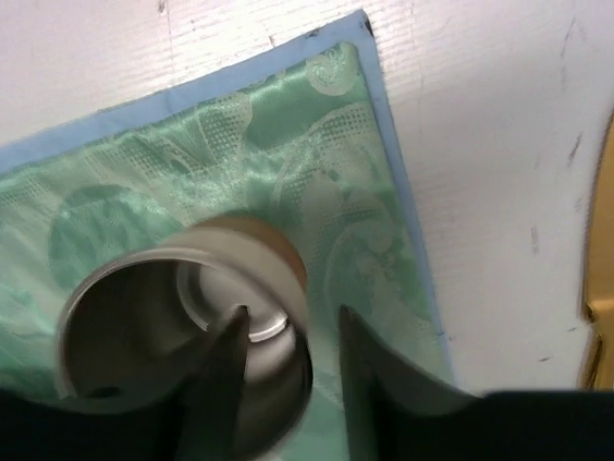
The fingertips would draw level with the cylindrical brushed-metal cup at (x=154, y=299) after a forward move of 2.3 centimeters.
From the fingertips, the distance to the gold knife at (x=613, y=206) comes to 16.2 centimeters.
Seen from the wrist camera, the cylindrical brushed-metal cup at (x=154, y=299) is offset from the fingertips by 6.1 centimeters left.
